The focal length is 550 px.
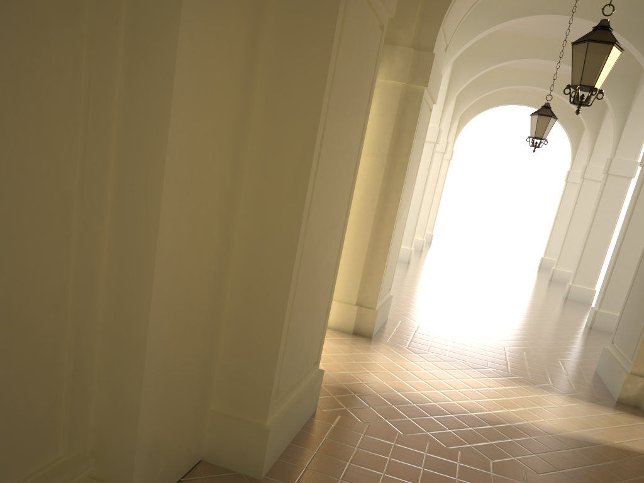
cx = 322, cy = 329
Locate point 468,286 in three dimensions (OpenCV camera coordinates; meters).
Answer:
(3.94, -1.15, 14.79)

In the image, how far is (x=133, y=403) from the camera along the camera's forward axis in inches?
124

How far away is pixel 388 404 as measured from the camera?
5999mm

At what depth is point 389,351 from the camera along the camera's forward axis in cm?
784

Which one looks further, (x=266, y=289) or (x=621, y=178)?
(x=621, y=178)

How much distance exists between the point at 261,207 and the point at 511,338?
24.6 feet

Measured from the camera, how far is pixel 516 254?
2708 cm

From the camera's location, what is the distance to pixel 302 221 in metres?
3.66

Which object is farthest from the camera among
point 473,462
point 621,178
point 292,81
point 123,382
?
point 621,178

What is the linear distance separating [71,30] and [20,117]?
48cm

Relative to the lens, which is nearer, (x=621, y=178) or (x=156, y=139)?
(x=156, y=139)

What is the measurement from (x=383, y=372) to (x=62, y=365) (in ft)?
15.0

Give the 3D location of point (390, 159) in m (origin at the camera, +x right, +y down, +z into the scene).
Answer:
(0.97, -2.39, 7.75)

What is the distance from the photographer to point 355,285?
8192 millimetres

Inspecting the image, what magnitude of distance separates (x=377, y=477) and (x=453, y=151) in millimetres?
21094

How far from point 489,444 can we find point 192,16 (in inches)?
178

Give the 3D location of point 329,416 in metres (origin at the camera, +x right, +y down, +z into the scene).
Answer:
(0.07, 0.86, 5.44)

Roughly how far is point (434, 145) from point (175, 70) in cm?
1459

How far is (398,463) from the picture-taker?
480 cm

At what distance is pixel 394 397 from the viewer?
622 cm

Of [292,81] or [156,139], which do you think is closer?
[156,139]

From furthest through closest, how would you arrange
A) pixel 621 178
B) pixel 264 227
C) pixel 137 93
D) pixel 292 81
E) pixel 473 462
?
pixel 621 178, pixel 473 462, pixel 264 227, pixel 292 81, pixel 137 93

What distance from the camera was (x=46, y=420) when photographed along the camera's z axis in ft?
9.57
